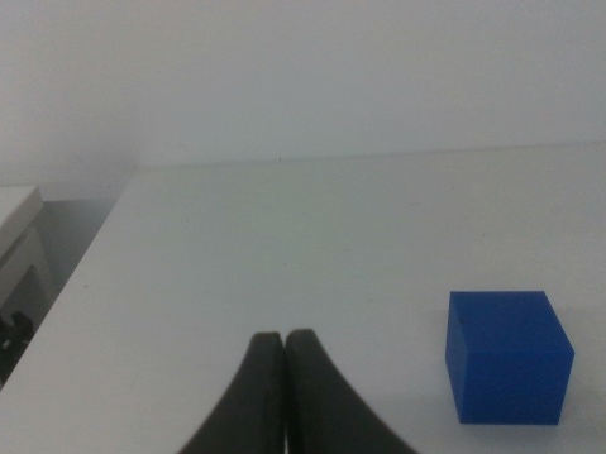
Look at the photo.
> How far away does the blue cube @ [509, 348] sit from the point where this was shot, in millimeters? Just the number.
281
> how wide would u say the blue cube @ [509, 348] is
(in millimeters) Just the number.
67
> What's the distance between the black pole @ [3, 340] and the blue cube @ [509, 348], in millimeters? Just the number.
385
